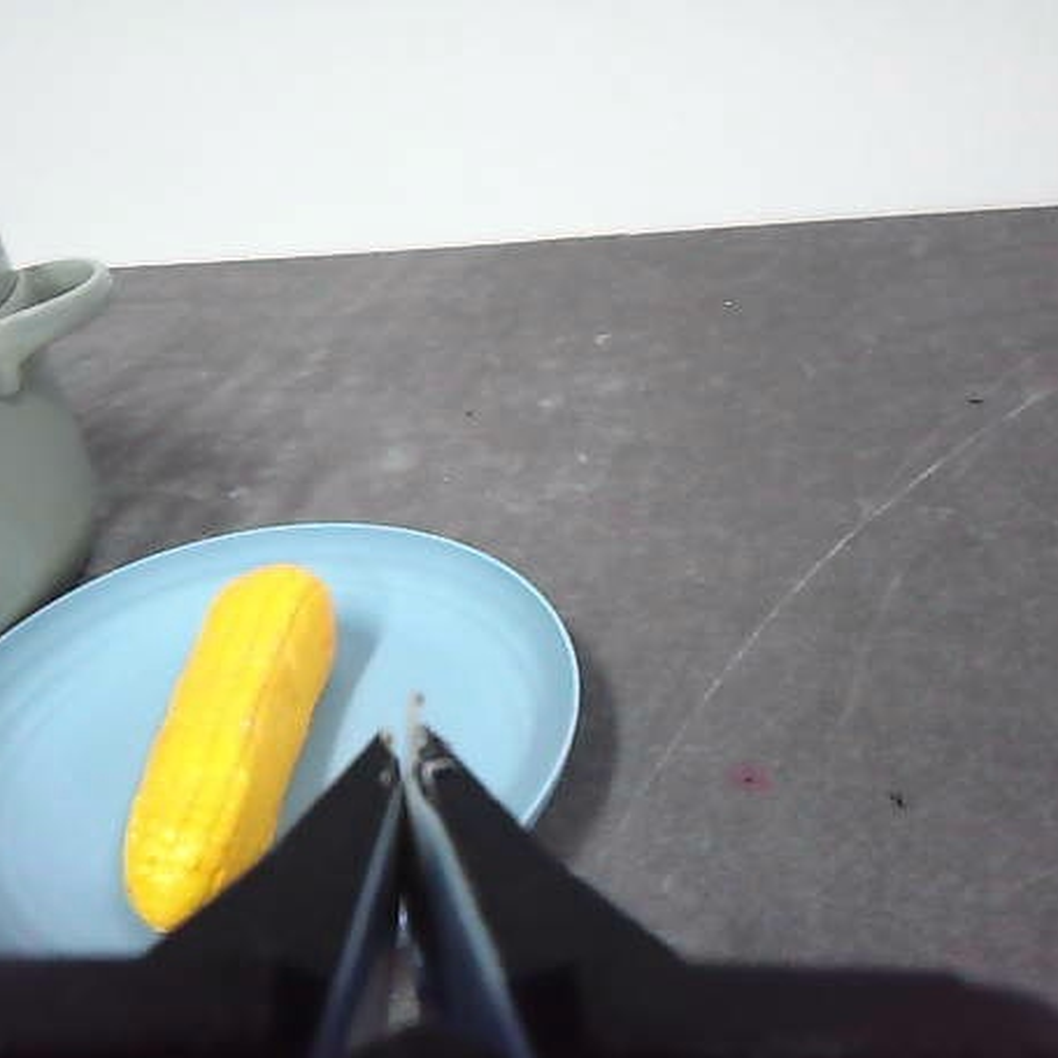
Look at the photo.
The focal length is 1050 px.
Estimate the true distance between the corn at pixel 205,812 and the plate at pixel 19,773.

approx. 9.6 centimeters

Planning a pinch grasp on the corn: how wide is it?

approx. 3.8 centimeters

